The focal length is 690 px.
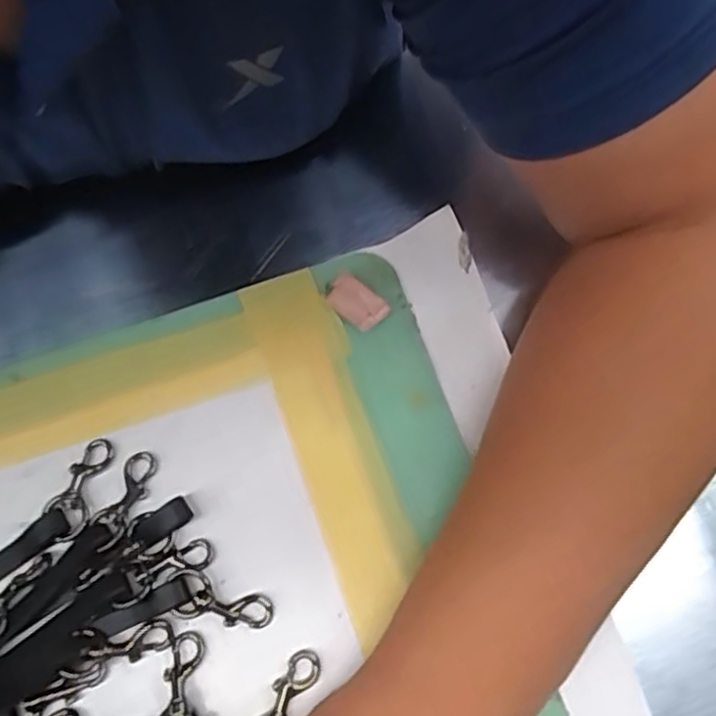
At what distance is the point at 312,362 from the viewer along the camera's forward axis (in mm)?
356

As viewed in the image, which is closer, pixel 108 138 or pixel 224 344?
pixel 108 138

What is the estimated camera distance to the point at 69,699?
316mm

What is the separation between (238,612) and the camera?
0.323 metres

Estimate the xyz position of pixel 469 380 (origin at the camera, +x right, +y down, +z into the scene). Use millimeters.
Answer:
(58, 12, 363)

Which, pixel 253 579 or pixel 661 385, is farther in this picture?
pixel 253 579

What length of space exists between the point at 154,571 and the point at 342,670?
99 mm

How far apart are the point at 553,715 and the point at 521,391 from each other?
14.6 cm

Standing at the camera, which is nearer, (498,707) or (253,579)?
(498,707)

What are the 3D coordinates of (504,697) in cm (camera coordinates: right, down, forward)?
(5.7, 13.3, 27.0)

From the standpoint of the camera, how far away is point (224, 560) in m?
0.334

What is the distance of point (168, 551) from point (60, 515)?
5.7 cm

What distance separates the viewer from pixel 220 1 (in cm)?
25.1

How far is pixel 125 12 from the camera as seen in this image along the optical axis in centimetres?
25.0

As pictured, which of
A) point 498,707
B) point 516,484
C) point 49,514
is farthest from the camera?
point 49,514

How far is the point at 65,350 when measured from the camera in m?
0.359

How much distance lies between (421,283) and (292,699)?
213 mm

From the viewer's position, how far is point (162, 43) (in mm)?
263

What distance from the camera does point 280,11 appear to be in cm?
25.5

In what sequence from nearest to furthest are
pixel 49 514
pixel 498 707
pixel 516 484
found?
pixel 498 707, pixel 516 484, pixel 49 514

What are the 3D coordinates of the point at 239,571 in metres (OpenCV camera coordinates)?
(-0.057, 0.103, 0.333)

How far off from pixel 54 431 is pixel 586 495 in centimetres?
25.2

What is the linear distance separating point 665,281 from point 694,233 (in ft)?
0.072
